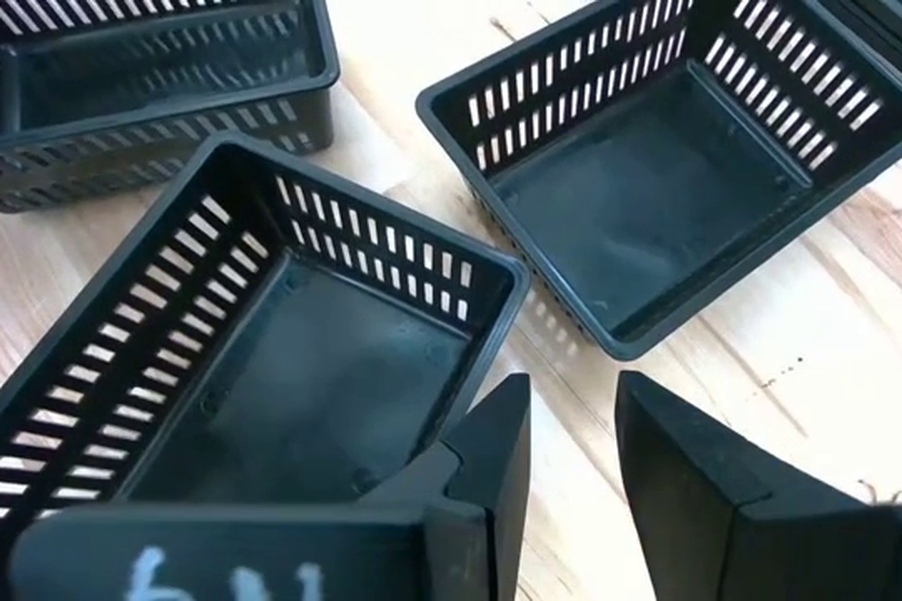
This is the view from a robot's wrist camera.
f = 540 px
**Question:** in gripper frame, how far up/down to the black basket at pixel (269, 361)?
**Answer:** Move the gripper 1.5in down.

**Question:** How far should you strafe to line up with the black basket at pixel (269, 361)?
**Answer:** Maybe 4.4in to the left.

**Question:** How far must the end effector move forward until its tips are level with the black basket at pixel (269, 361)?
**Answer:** Approximately 3.7in.

